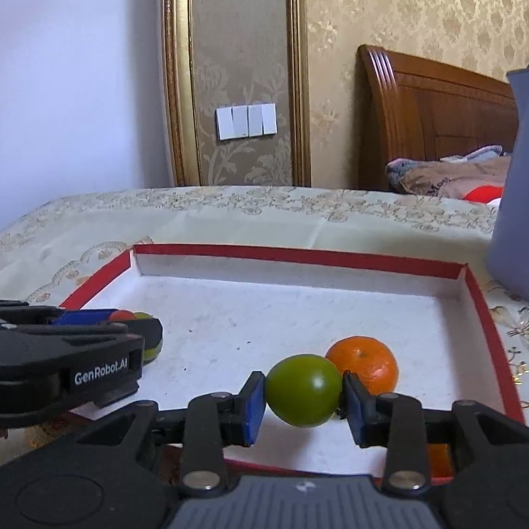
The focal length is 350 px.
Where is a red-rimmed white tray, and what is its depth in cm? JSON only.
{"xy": [234, 309], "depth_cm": 28.8}
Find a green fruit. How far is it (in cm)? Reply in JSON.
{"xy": [302, 385], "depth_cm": 13.0}
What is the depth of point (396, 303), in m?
0.287
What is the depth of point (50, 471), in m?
0.048
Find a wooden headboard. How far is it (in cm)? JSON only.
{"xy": [430, 110], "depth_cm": 112.1}
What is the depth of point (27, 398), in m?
0.075
